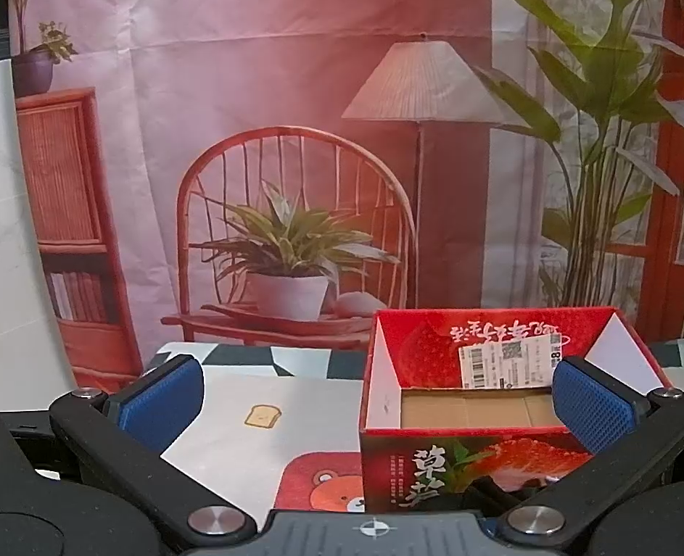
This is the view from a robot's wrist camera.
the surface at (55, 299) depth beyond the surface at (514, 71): 11.9 inches
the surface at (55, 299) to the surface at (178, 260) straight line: 13.2 inches
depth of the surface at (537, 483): 18.3 inches
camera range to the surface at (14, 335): 45.1 inches
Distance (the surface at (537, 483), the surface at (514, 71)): 23.1 inches
